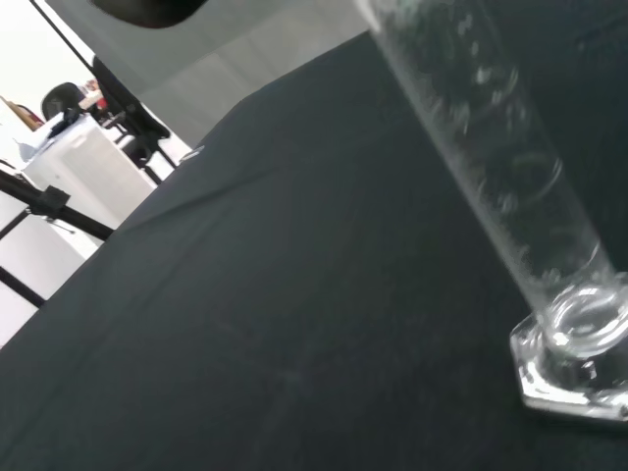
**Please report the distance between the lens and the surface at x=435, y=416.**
Roughly 22.5cm.

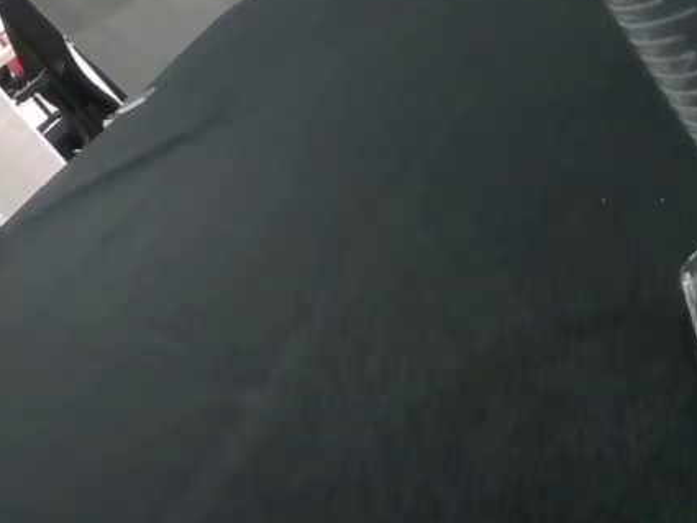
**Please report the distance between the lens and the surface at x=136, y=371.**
Roughly 32.8cm.

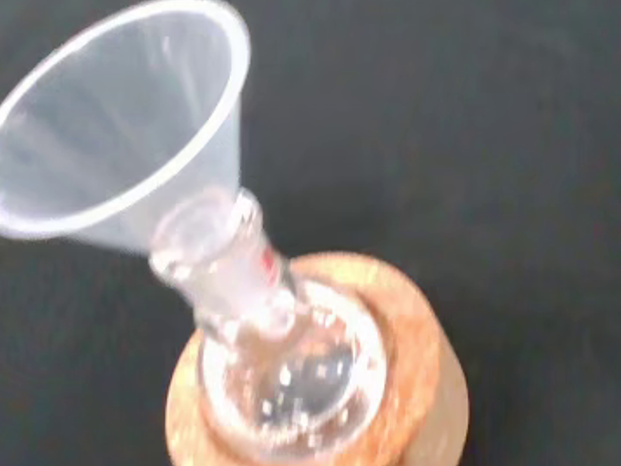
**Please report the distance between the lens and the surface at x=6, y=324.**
Roughly 38.8cm.

